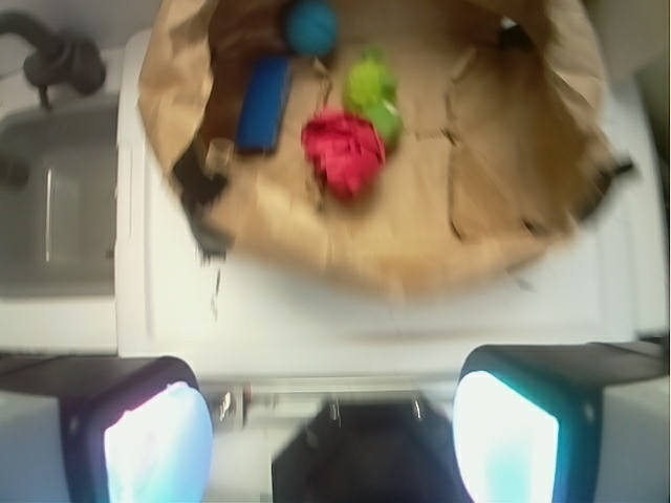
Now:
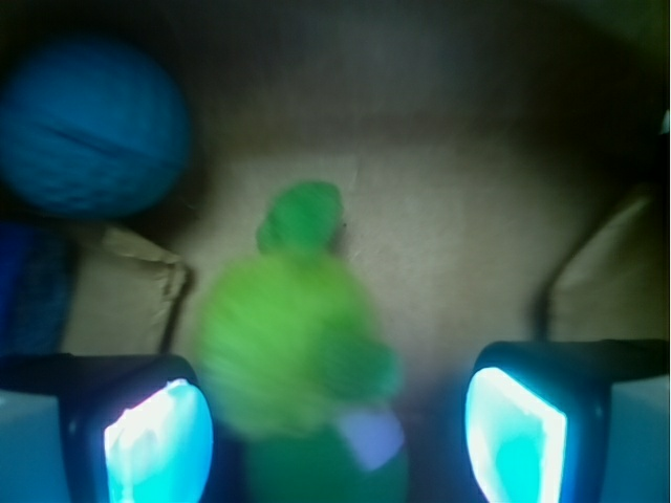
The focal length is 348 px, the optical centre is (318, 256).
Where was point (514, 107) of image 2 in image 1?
[442, 24]
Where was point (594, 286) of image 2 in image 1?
[470, 84]
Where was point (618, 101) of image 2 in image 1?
[481, 19]
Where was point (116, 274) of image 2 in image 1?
[306, 82]
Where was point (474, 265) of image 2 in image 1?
[428, 80]
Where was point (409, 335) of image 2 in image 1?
[405, 103]
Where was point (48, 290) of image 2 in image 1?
[288, 84]
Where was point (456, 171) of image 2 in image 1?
[422, 47]
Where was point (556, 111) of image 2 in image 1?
[458, 24]
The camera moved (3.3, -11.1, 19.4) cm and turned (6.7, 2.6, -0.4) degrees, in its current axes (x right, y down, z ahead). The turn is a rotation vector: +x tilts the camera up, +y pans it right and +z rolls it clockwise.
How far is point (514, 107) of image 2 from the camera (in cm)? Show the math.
Match in image 1: (442, 24)
Lens distortion: too large to triangulate
Depth: about 9.3 cm
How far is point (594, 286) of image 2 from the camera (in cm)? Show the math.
Match in image 1: (470, 84)
Lens distortion: too large to triangulate
Depth: about 8.8 cm
